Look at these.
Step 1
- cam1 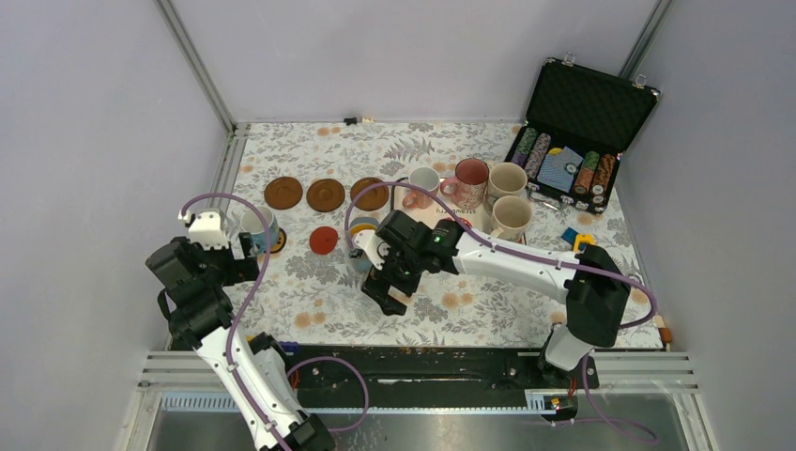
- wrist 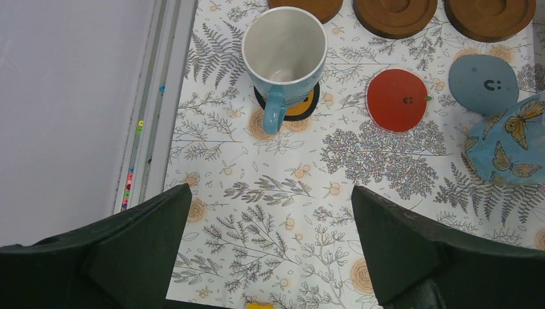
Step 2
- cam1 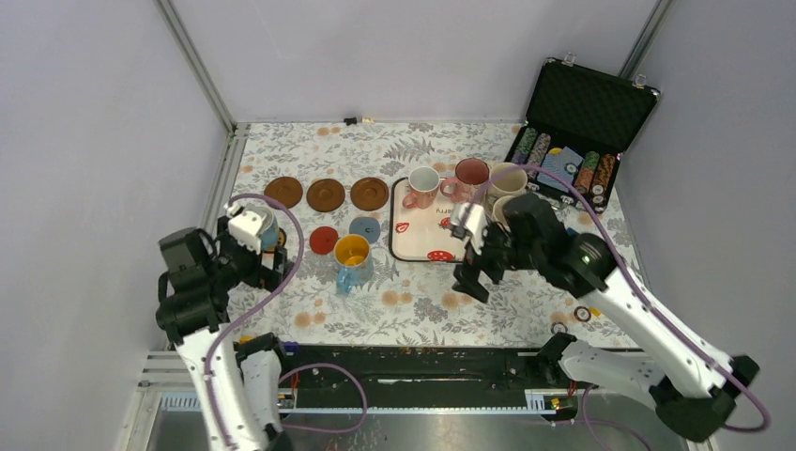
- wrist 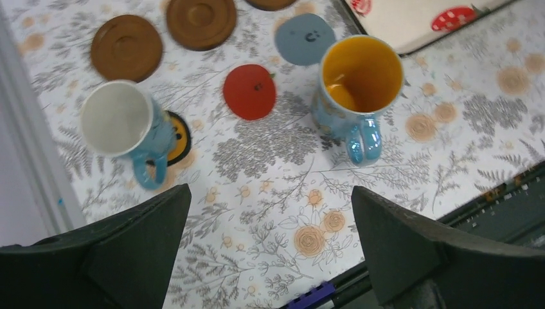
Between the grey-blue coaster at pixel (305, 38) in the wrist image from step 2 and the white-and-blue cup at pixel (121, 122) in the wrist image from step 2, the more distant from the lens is the grey-blue coaster.
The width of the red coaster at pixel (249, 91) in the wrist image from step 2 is 7.5 cm.
